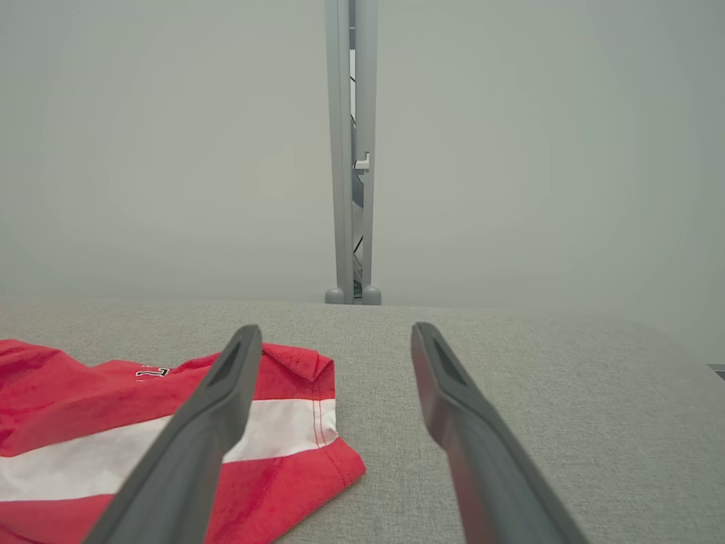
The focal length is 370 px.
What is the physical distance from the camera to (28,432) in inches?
8.12

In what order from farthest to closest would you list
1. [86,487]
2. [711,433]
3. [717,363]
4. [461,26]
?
1. [717,363]
2. [461,26]
3. [711,433]
4. [86,487]

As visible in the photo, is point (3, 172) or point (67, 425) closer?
point (67, 425)

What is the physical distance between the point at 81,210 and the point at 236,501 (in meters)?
0.738

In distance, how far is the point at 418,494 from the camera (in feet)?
0.760

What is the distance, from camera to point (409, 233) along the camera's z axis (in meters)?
0.729

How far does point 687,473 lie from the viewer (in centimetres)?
26.0

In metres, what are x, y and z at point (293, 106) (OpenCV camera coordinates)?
(-0.116, -0.274, 0.632)

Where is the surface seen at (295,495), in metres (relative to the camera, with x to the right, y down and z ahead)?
(-0.041, 0.138, 0.217)

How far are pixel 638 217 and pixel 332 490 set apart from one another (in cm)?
72.8

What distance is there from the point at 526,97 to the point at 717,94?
290mm

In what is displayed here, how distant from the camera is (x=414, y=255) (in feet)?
2.449

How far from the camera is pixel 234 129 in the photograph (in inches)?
25.39

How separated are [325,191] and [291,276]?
188 millimetres

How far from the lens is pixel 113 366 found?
11.76 inches

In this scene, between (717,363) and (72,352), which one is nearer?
(72,352)

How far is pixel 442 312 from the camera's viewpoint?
46.1 cm

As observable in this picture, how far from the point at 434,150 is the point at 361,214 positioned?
0.553ft

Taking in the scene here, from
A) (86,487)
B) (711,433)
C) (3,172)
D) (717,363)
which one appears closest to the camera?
(86,487)

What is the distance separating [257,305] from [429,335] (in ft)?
1.301

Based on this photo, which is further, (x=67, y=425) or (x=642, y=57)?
(x=642, y=57)

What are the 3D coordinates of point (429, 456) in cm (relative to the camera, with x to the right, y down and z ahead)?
(4.7, 13.1, 25.8)

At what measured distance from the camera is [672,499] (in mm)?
241
